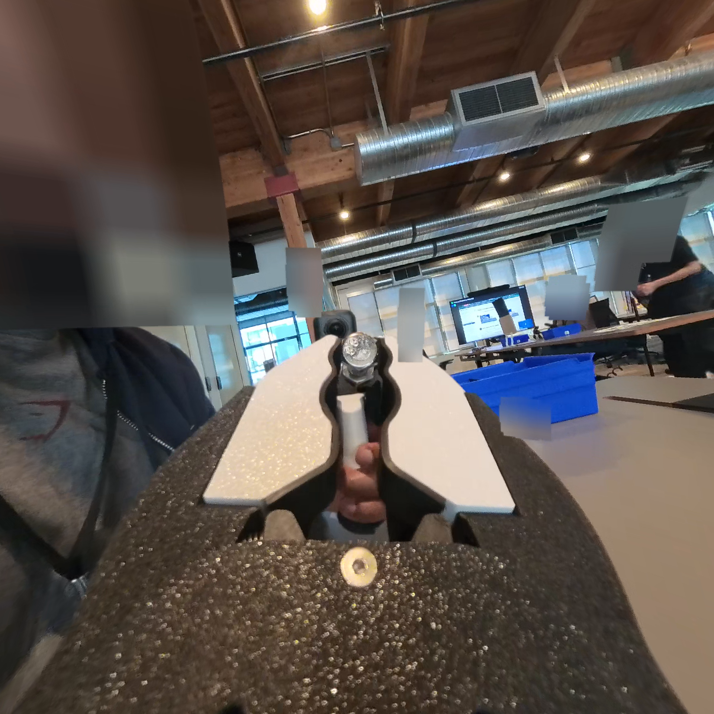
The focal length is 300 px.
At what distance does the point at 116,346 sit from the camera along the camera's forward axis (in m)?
0.314

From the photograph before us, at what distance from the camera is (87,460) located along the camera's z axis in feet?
0.798

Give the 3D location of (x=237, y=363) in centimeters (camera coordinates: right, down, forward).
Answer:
(-171.7, 9.3, 429.0)

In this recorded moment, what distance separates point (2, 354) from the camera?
22.2cm

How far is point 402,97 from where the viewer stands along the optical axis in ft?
8.608

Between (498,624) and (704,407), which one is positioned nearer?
(498,624)

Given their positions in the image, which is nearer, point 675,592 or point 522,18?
point 675,592

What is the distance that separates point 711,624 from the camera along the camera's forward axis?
6.08 inches

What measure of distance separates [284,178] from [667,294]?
11.715ft

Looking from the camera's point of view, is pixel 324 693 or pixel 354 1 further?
pixel 354 1

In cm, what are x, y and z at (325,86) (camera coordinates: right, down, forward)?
(-28.0, -244.0, 270.1)

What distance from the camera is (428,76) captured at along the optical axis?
280.9 centimetres

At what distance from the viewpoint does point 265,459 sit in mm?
72

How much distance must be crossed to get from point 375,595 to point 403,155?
124.93 inches

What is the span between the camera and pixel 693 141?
4.418 meters

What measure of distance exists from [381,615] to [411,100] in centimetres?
351.9

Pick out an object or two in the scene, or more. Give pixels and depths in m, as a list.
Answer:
- bench (618, 483): 0.297 m
- bolt (359, 352): 0.132 m

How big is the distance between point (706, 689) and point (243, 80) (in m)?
3.084
